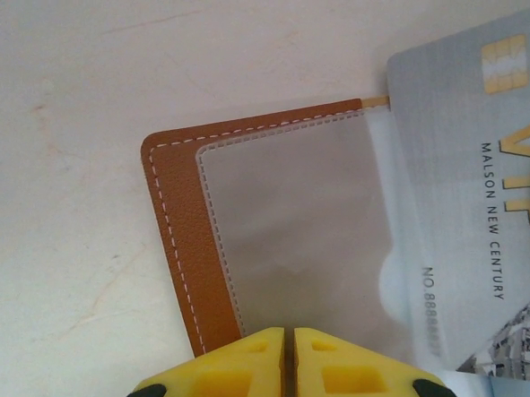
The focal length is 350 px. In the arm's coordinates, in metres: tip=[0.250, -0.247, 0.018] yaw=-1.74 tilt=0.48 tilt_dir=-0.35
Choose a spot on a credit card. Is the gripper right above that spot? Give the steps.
Credit card: at (464, 180)
Where the gripper would land: (288, 342)
Offset right in the picture: about 0.043 m
Offset up in the picture: about 0.043 m
Picture right, in the arm's axes = (cos(yaw), sin(yaw)) = (cos(-1.74), sin(-1.74)) = (-0.168, -0.986)
Picture up, in the arm's axes = (-sin(yaw), cos(yaw)) = (0.986, -0.168)
Move = offset right * picture right + offset up * picture up = 0.043 * (-0.168, -0.986) + 0.043 * (0.986, -0.168) = (0.035, -0.050) m
New position = tip + move = (0.250, -0.247) + (0.035, -0.050) = (0.285, -0.297) m
Distance to move = sqrt(0.035^2 + (-0.050)^2) = 0.061 m
Lined up (within 0.02 m)? 0.061 >= 0.02, so no
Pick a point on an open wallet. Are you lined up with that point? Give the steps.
Open wallet: at (188, 234)
Where the gripper would land: (288, 342)
Offset right in the picture: about -0.024 m
Offset up in the picture: about 0.030 m
Picture right, in the arm's axes = (cos(yaw), sin(yaw)) = (cos(-1.74), sin(-1.74)) = (-0.168, -0.986)
Picture up, in the arm's axes = (-sin(yaw), cos(yaw)) = (0.986, -0.168)
Move = offset right * picture right + offset up * picture up = -0.024 * (-0.168, -0.986) + 0.030 * (0.986, -0.168) = (0.034, 0.019) m
New position = tip + move = (0.250, -0.247) + (0.034, 0.019) = (0.284, -0.228) m
Distance to move = sqrt(0.034^2 + 0.019^2) = 0.039 m
Lined up (within 0.02 m)? 0.039 >= 0.02, so no
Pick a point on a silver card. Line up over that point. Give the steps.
Silver card: at (464, 206)
Where the gripper would land: (288, 342)
Offset right in the picture: about 0.045 m
Offset up in the picture: about 0.036 m
Picture right, in the arm's axes = (cos(yaw), sin(yaw)) = (cos(-1.74), sin(-1.74)) = (-0.168, -0.986)
Picture up, in the arm's axes = (-sin(yaw), cos(yaw)) = (0.986, -0.168)
Move = offset right * picture right + offset up * picture up = 0.045 * (-0.168, -0.986) + 0.036 * (0.986, -0.168) = (0.028, -0.050) m
New position = tip + move = (0.250, -0.247) + (0.028, -0.050) = (0.278, -0.297) m
Distance to move = sqrt(0.028^2 + (-0.050)^2) = 0.057 m
Lined up already (within 0.02 m)? 0.057 >= 0.02, so no
